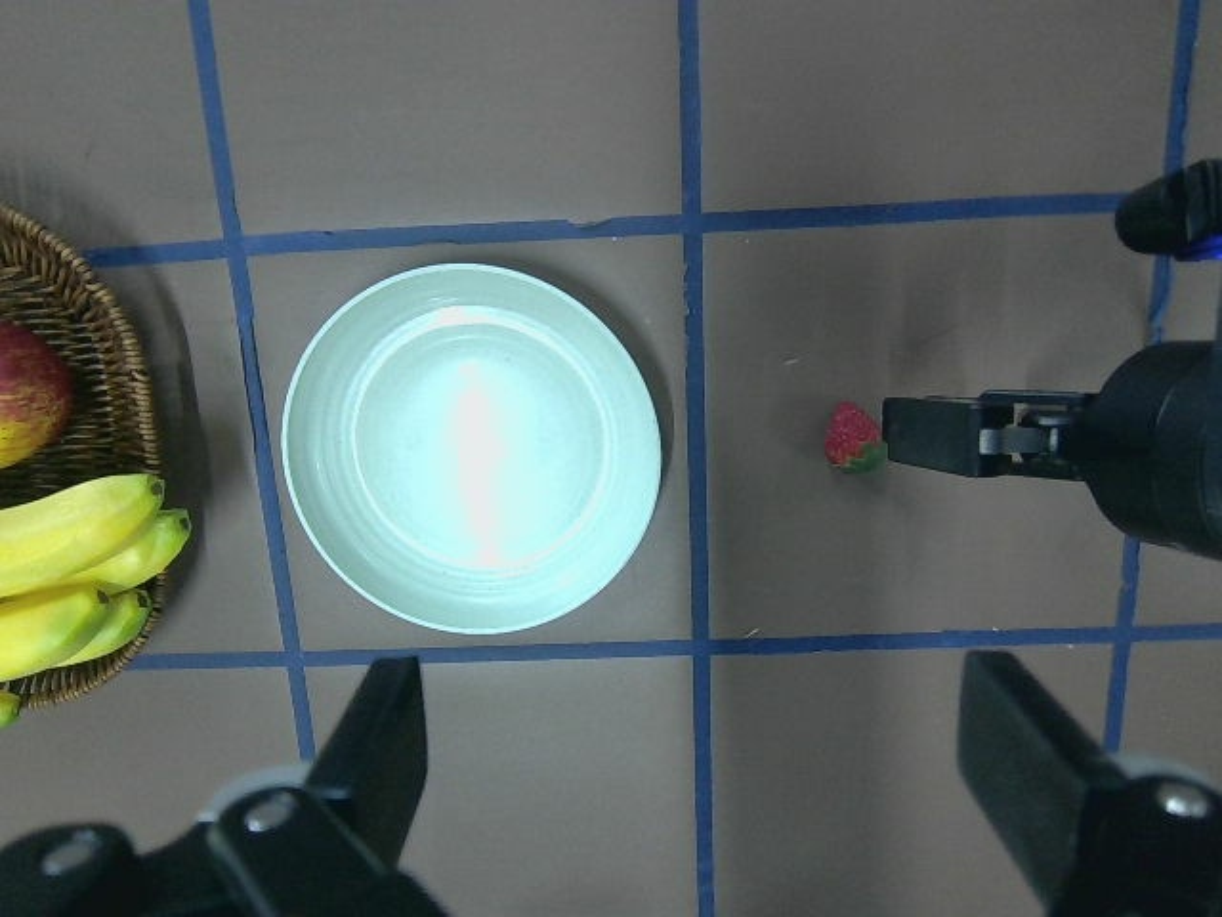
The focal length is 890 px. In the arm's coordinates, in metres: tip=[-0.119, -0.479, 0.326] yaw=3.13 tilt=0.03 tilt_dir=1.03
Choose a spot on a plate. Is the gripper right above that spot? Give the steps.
Plate: pixel (472, 444)
Going straight down, the gripper lands at: (670, 389)
Error right in the picture ~ -0.107 m
Error up in the picture ~ -0.026 m
Picture right, in the arm's axes = (cos(yaw), sin(yaw)) = (cos(3.13), sin(3.13)) = (-1.000, 0.012)
Picture up, in the arm's axes = (-sin(yaw), cos(yaw)) = (-0.012, -1.000)
Move = error right * picture right + error up * picture up = -0.107 * (-1.000, 0.012) + (-0.026) * (-0.012, -1.000) = (0.107, 0.025) m
New position = tip + move = (-0.119, -0.479) + (0.107, 0.025) = (-0.012, -0.454) m
Length of the move = sqrt(0.107**2 + 0.025**2) = 0.110 m
Lined up (within 0.02 m)? 0.110 >= 0.02, so no
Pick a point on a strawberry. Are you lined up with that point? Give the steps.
Strawberry: pixel (854, 447)
Going straight down, the gripper lands at: (670, 389)
Error right in the picture ~ 0.093 m
Error up in the picture ~ -0.028 m
Picture right, in the arm's axes = (cos(yaw), sin(yaw)) = (cos(3.13), sin(3.13)) = (-1.000, 0.012)
Picture up, in the arm's axes = (-sin(yaw), cos(yaw)) = (-0.012, -1.000)
Move = error right * picture right + error up * picture up = 0.093 * (-1.000, 0.012) + (-0.028) * (-0.012, -1.000) = (-0.093, 0.029) m
New position = tip + move = (-0.119, -0.479) + (-0.093, 0.029) = (-0.212, -0.450) m
Length of the move = sqrt((-0.093)**2 + 0.029**2) = 0.097 m
Lined up (within 0.02 m)? 0.097 >= 0.02, so no
